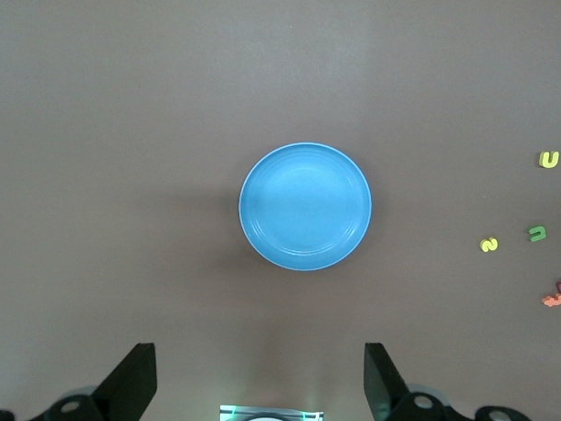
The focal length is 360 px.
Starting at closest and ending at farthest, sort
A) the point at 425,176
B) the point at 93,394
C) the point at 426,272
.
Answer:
the point at 93,394 → the point at 425,176 → the point at 426,272

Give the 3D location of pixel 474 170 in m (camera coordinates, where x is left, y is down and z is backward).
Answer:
(-0.296, -0.061, -0.536)

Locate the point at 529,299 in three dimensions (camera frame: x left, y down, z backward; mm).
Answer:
(-424, 151, -592)

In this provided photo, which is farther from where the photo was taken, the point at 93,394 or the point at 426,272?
the point at 426,272

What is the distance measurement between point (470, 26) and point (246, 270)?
48.2cm

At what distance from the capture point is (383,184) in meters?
0.542

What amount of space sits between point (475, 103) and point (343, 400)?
0.551 metres

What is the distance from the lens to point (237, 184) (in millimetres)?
542

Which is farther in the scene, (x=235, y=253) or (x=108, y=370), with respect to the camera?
(x=108, y=370)

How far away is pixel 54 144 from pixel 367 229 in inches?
19.39

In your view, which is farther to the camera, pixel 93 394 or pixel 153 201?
pixel 153 201

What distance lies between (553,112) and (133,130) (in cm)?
61.6

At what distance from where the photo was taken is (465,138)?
0.524 m

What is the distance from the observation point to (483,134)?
522mm

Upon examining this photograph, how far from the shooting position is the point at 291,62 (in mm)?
498

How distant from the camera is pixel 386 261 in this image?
1.882 feet

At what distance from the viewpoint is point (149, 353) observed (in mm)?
144

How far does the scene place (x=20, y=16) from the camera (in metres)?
0.483

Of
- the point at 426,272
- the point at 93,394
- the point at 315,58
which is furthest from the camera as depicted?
the point at 426,272

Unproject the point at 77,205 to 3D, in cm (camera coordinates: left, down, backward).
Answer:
(31.7, -0.7, -55.0)

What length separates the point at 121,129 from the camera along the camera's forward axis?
52.1 cm

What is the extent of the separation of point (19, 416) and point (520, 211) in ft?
3.125

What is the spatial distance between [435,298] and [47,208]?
25.36 inches
